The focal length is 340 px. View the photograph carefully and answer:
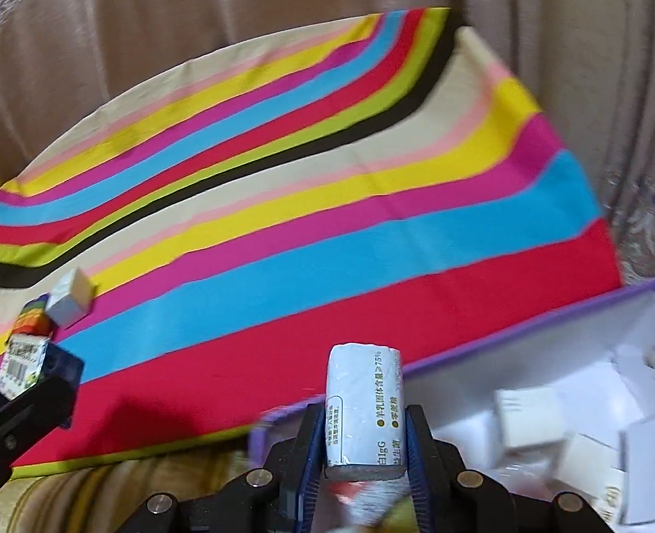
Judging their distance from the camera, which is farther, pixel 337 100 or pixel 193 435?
pixel 337 100

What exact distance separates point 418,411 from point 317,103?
48.0 cm

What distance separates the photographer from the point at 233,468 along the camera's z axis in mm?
162

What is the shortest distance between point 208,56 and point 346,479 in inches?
26.51

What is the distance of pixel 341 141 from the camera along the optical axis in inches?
15.65

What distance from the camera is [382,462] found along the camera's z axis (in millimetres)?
86

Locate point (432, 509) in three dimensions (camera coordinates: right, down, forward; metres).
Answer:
(0.023, 0.055, 0.060)

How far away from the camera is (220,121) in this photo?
525 millimetres

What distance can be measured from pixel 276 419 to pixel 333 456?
76mm

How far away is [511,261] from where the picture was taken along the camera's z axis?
0.686 feet

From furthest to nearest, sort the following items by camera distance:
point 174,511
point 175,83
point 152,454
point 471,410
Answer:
1. point 175,83
2. point 471,410
3. point 152,454
4. point 174,511

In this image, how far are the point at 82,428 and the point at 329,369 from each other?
8.34 inches

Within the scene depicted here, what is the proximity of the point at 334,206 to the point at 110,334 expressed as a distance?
0.742 ft

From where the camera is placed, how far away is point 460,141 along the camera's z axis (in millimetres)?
315

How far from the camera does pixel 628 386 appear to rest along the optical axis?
0.672 ft

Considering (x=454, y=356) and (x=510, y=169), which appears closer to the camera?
(x=454, y=356)

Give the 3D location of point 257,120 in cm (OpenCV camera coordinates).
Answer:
(-11.4, -23.5, 50.1)

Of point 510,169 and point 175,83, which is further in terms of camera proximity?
point 175,83

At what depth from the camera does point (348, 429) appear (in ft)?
0.311

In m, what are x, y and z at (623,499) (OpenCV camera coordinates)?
(0.225, 0.166, 0.134)

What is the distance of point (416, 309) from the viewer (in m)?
0.197

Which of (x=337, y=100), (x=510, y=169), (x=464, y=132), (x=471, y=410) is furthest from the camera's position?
(x=337, y=100)

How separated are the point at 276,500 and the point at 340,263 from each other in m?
0.184
